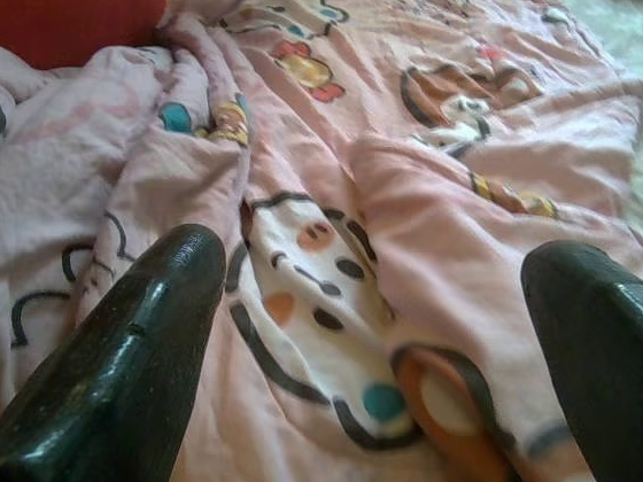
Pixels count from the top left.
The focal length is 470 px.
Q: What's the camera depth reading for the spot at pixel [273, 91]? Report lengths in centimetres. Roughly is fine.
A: 52 cm
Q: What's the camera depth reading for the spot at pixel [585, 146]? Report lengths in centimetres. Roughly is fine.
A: 43 cm
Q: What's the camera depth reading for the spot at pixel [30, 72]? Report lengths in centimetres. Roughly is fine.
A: 36 cm
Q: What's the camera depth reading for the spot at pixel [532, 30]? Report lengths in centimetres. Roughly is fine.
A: 75 cm
